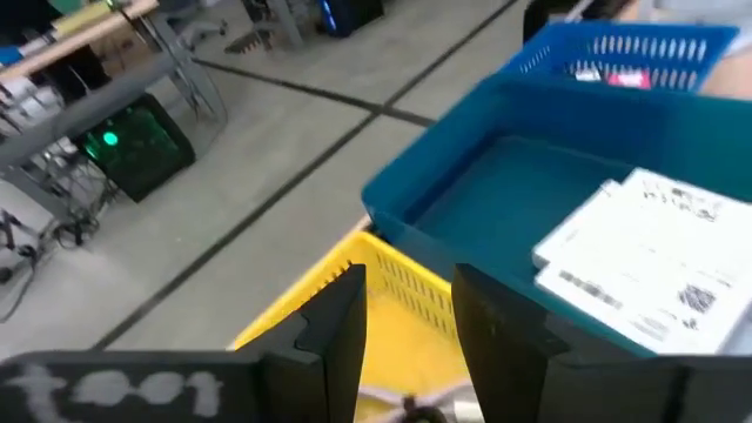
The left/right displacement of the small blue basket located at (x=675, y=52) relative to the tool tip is 0.244 m to the right.
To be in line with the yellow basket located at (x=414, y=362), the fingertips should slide 0.012 m to the right.
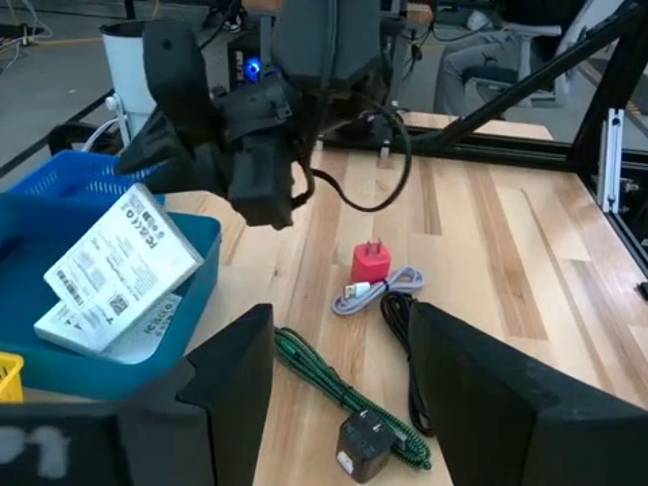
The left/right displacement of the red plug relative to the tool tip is 0.055 m to the right.
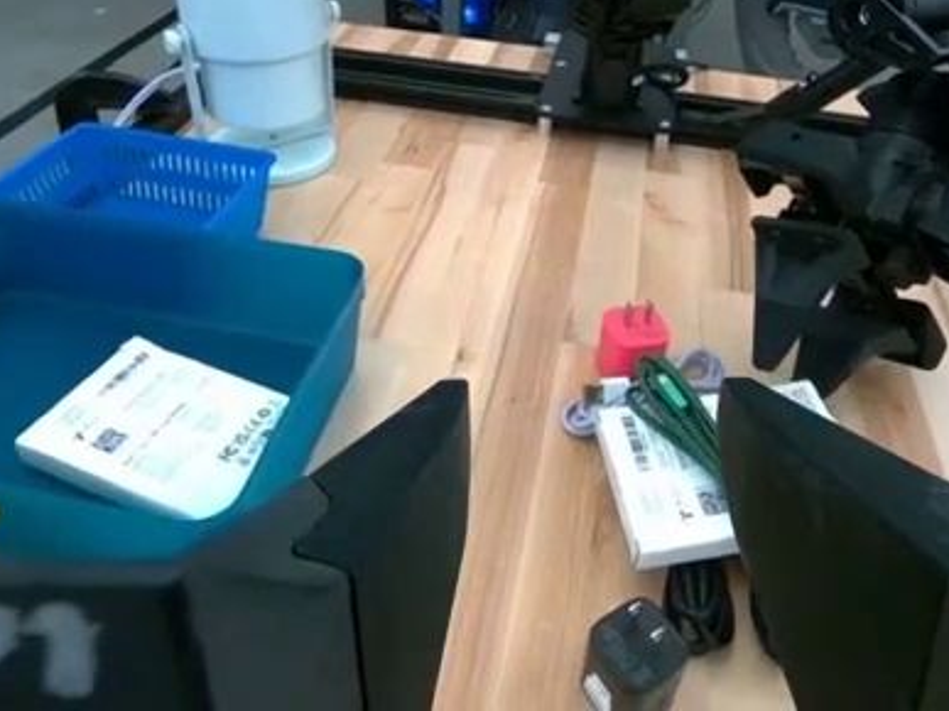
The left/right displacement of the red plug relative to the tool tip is 0.049 m to the right.
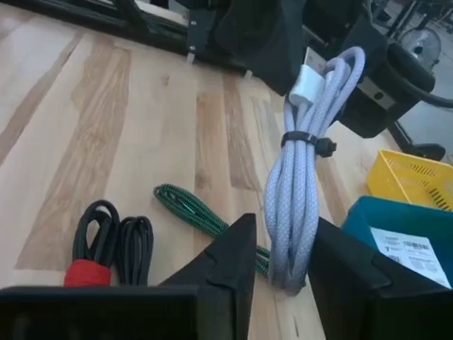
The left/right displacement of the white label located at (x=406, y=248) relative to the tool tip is 0.163 m to the right.
